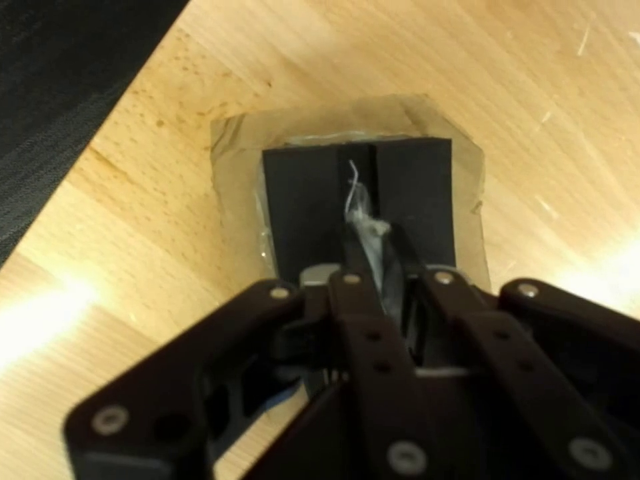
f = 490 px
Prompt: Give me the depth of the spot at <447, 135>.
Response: 18.3 centimeters.

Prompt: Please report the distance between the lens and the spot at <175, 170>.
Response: 22.1 centimeters.

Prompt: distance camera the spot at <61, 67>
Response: 97.5 centimeters.

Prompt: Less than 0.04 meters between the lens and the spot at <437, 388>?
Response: No.

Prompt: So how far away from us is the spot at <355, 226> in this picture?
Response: 16.7 centimeters.

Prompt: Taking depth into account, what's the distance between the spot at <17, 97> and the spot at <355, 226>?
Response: 107.3 centimeters.

